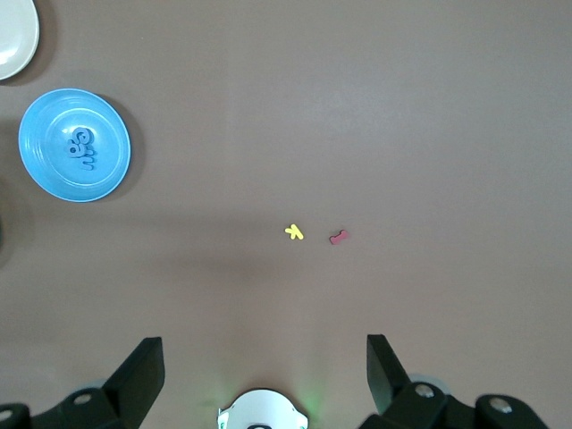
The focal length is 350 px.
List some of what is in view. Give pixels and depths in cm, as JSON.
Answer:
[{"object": "letters", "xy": [81, 147], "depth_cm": 62.3}]

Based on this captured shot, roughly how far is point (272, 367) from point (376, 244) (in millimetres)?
333

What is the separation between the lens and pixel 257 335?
701 millimetres

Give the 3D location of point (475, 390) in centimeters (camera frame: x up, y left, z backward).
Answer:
(-36.6, -39.5, -71.9)

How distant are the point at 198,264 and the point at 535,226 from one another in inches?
25.66

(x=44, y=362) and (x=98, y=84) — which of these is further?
(x=44, y=362)

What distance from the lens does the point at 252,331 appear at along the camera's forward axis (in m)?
0.699

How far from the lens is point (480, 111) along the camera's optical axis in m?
0.616

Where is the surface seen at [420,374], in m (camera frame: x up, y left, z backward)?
(-0.331, -0.276, -0.714)

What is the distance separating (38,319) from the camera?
0.699 meters

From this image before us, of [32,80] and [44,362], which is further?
[44,362]

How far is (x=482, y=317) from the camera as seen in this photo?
0.689 metres

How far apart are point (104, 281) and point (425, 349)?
0.663 meters

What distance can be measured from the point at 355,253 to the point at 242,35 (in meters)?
0.444

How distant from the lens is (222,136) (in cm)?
63.0

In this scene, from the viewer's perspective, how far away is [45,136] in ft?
2.026

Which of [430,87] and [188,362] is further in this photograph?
[188,362]

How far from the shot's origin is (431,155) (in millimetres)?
632
